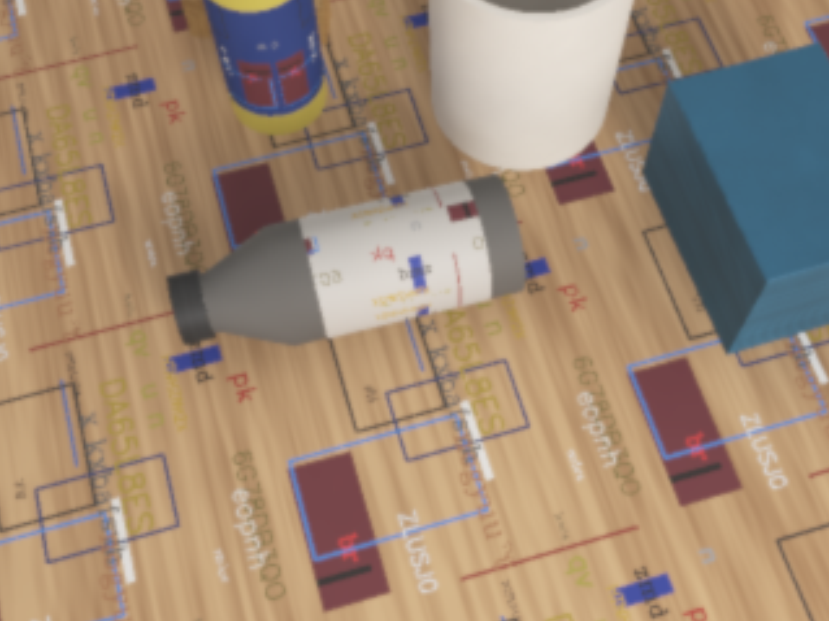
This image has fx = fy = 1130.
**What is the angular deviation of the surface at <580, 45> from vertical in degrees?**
1

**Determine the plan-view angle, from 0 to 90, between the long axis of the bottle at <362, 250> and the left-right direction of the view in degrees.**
14

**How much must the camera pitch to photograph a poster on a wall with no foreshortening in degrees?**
63

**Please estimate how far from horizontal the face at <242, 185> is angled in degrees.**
0

